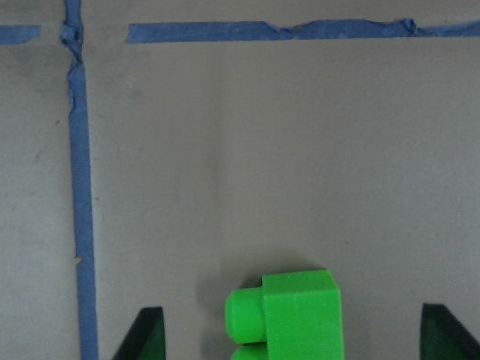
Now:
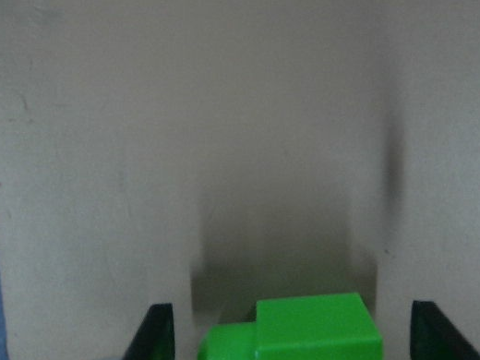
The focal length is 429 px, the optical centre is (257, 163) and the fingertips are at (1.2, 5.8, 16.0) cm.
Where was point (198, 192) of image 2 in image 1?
[225, 204]
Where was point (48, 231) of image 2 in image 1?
[127, 229]
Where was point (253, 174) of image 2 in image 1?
[260, 192]
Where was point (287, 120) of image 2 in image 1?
[282, 157]
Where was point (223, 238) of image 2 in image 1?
[240, 234]
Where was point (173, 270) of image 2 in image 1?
[208, 256]
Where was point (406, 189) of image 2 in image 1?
[359, 201]
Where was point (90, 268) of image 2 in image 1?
[154, 254]
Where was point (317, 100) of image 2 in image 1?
[300, 144]
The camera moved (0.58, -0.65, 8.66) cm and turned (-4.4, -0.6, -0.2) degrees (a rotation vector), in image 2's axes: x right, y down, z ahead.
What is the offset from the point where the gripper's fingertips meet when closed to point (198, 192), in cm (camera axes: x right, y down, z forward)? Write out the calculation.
Match in image 1: (225, 204)
Lens distortion: small
With the camera's turn undone = (225, 204) rotated by (4.4, 0.6, 0.2) degrees = (230, 171)
Disparity in x = 230 - 198 = 32 px
Pixels from centre = 230 - 257 = -27 px
Depth = (focal length * move right - pixels from centre * move ahead) / disparity = (429 * 0.58 - (-27) * 8.66) / 32 = (248.82 - (-233.82)) / 32 = 482.64 / 32 = 15.1 cm
Right of the camera = (x - centre x) * depth / focal length = (198 - 257) * 15.1 / 429 = -2.1 cm
Down from the camera = (y - centre y) * depth / focal length = (192 - 163) * 15.1 / 429 = 1.0 cm
Offset = (right, down, depth) - fingertips = (-2.1, 1.0, 15.1) - (1.2, 5.8, 16.0) = (-3.3, -4.8, -0.9) cm
Between the fingers? no
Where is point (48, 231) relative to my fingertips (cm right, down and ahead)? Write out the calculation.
Match in image 1: (127, 229)
Lens distortion: small
With the camera's turn undone = (127, 229) rotated by (4.4, 0.6, 0.2) degrees = (133, 195)
Disparity in x = 133 - 48 = 85 px
Pixels from centre = 133 - 257 = -124 px
Depth = (focal length * move right - pixels from centre * move ahead) / disparity = (429 * 0.58 - (-124) * 8.66) / 85 = (248.82 - (-1073.84)) / 85 = 1322.66 / 85 = 15.6 cm
Right of the camera = (x - centre x) * depth / focal length = (48 - 257) * 15.6 / 429 = -7.6 cm
Down from the camera = (y - centre y) * depth / focal length = (231 - 163) * 15.6 / 429 = 2.5 cm
Offset = (right, down, depth) - fingertips = (-7.6, 2.5, 15.6) - (1.2, 5.8, 16.0) = (-8.8, -3.3, -0.4) cm
Between the fingers? no
